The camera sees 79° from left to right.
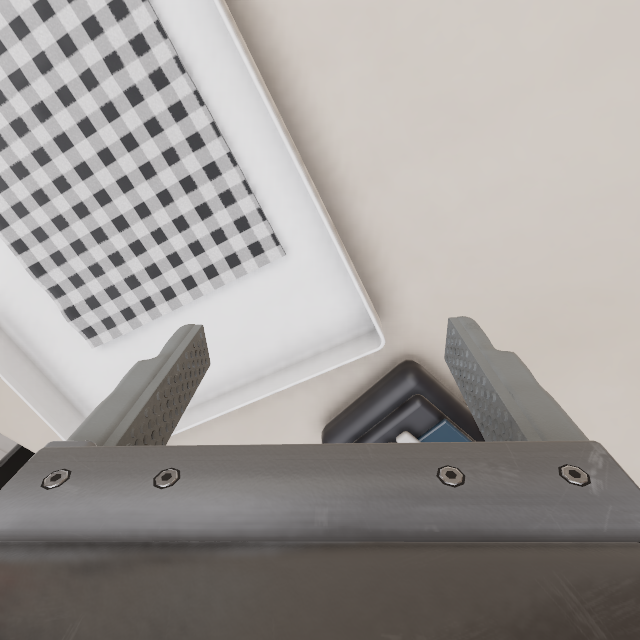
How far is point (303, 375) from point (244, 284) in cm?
11.8

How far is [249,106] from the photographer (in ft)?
1.140

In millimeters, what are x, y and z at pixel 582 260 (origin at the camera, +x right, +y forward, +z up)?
(273, 401, 62)

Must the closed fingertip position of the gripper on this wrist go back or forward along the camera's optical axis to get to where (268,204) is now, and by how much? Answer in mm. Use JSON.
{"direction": "forward", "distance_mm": 220}

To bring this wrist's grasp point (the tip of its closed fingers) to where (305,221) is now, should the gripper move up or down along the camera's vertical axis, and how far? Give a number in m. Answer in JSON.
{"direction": "up", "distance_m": 0.108}

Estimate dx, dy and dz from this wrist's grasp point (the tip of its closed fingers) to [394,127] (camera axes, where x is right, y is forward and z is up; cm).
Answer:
(6.6, 19.1, 18.6)

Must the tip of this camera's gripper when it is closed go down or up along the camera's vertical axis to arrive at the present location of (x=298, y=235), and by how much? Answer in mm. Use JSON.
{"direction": "up", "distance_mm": 96}

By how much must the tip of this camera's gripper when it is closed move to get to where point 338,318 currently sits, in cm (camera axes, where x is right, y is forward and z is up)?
(1.9, 27.0, 1.1)

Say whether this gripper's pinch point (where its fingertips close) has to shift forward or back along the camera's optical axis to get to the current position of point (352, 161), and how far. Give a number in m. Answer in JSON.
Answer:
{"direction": "forward", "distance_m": 0.204}

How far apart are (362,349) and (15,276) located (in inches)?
15.29

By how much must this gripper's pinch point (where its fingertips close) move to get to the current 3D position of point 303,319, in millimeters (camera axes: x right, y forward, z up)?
(-21, 272, 10)

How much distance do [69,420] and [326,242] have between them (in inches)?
15.17

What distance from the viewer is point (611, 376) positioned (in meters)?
0.458

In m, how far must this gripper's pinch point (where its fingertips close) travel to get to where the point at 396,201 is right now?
0.263

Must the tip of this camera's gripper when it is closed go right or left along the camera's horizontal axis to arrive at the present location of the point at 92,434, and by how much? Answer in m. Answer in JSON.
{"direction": "left", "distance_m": 0.061}

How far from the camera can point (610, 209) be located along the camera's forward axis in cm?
37.9

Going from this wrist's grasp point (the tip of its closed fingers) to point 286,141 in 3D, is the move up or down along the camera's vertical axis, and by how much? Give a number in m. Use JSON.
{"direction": "up", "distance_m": 0.156}

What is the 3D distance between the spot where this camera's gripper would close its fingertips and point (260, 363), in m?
0.310

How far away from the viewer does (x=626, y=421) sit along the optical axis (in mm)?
485

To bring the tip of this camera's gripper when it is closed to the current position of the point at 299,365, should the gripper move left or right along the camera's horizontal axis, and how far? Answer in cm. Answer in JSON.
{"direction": "left", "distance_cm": 2.6}
